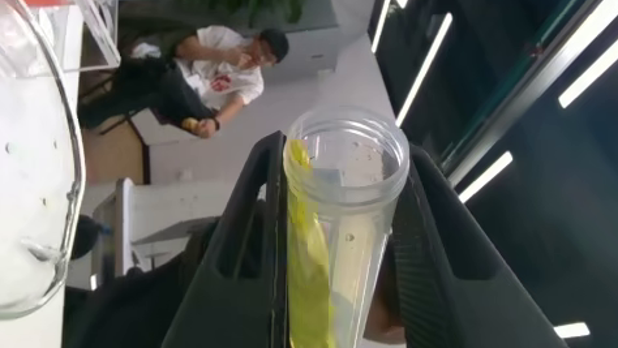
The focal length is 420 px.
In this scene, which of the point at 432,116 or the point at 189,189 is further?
the point at 432,116

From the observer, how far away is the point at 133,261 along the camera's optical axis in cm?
184.9

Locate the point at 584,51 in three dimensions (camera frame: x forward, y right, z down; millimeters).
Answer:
(3433, 2250, -1000)

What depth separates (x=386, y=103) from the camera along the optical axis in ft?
12.550

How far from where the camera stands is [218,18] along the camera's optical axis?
3118mm

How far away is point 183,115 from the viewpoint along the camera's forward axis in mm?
2060

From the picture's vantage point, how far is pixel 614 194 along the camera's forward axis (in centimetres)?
360.7

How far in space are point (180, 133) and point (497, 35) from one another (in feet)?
10.681

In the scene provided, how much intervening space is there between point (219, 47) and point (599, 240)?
3687mm

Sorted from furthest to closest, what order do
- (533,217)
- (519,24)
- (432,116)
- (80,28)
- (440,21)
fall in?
(432,116) → (440,21) → (533,217) → (519,24) → (80,28)

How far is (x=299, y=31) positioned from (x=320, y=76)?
26.19 inches

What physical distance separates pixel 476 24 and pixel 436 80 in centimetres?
122.9

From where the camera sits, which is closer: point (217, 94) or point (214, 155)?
point (217, 94)

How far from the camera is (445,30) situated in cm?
526.6

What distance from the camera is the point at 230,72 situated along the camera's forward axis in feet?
7.942

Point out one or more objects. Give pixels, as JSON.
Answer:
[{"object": "tube", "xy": [339, 244]}]

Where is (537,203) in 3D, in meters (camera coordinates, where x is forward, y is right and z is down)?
(4.447, 2.403, 0.314)

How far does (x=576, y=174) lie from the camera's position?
3.936 metres
